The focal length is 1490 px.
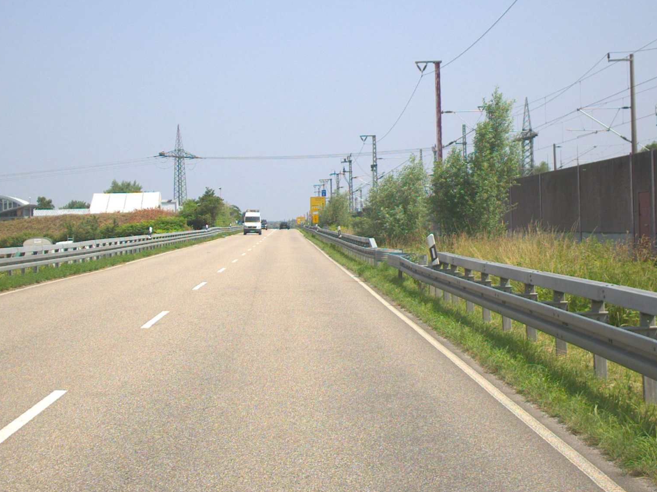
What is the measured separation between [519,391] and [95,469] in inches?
211

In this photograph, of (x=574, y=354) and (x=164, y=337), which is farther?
(x=164, y=337)

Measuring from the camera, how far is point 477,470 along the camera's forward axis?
928 cm

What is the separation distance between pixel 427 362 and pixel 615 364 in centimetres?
245

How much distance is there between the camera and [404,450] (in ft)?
32.9

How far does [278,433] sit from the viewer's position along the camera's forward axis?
35.3 ft

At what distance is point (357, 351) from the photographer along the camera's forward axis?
17.7 meters

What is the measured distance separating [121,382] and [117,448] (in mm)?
3957

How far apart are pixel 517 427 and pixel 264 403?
243cm

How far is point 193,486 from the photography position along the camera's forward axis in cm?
873

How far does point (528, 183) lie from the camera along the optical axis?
52.3 metres

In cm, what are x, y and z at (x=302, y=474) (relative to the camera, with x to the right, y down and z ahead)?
(-16, 138, 905)

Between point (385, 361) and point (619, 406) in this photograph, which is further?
point (385, 361)

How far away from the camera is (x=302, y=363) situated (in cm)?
1599

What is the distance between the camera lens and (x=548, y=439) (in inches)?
417

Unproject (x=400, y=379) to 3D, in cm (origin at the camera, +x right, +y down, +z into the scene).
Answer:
(70, 129, 1445)

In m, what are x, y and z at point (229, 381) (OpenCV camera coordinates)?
(-0.95, 1.29, 14.28)

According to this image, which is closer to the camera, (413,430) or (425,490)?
(425,490)

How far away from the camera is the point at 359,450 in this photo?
995 centimetres

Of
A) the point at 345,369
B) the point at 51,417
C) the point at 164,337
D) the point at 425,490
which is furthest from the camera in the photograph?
the point at 164,337

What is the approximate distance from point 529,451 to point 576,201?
142 ft

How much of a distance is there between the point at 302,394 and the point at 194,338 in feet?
19.9

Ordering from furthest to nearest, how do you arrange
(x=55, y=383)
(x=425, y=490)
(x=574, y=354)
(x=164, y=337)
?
(x=164, y=337) → (x=574, y=354) → (x=55, y=383) → (x=425, y=490)
